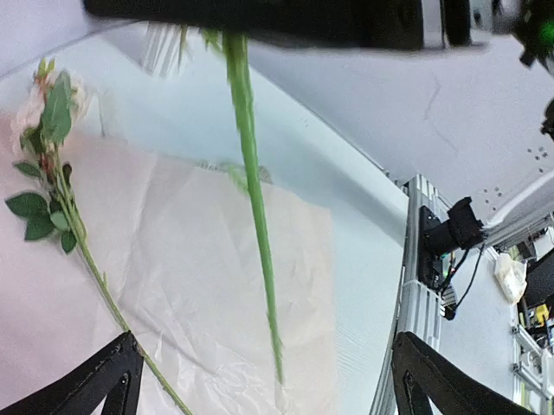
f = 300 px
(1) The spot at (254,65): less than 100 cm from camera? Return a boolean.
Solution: True
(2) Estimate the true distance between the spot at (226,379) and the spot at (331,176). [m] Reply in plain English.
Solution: A straight line from the spot at (226,379) to the spot at (331,176) would be 0.367 m long.
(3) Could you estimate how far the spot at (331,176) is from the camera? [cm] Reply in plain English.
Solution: Measured from the camera, the spot at (331,176) is 50.8 cm away.
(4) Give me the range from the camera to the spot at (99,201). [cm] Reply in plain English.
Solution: From the lens, the spot at (99,201) is about 29.0 cm away.
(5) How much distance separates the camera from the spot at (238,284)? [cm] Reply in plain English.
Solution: The spot at (238,284) sits 32.3 cm from the camera.
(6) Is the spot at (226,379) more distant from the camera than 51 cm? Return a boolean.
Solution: False
